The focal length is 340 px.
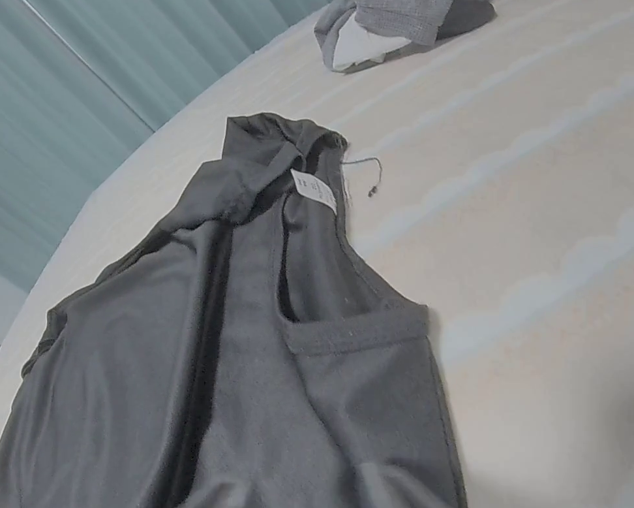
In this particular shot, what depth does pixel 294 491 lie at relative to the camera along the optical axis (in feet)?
0.34

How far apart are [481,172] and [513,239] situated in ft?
0.16

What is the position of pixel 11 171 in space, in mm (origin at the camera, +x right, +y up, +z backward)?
(-1663, 507, -1436)

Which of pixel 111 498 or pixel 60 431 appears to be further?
pixel 60 431

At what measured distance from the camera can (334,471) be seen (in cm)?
10.3

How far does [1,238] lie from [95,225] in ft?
5.87

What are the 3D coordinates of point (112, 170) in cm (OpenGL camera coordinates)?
(-105.1, 45.4, -157.4)

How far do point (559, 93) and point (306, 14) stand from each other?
1465 mm

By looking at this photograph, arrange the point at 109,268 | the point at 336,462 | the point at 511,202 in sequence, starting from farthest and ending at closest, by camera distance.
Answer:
the point at 109,268
the point at 511,202
the point at 336,462

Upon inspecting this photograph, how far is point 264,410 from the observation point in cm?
13.7

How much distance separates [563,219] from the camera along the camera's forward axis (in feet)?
0.41

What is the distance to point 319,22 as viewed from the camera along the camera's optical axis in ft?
1.41

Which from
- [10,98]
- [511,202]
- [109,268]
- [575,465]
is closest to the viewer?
[575,465]

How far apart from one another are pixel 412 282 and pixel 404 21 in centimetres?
27.4

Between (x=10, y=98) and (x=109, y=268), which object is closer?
(x=109, y=268)

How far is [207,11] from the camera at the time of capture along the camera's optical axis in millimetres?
1219

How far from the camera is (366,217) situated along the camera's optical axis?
0.19 meters

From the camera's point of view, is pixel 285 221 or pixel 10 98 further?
pixel 10 98

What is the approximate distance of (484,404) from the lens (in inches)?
3.84

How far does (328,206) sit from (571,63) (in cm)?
19.5

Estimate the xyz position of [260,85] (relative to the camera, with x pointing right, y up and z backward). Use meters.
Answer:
(-0.098, 0.303, -0.578)

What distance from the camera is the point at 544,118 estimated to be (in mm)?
165

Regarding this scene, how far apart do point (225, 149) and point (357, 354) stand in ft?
0.77
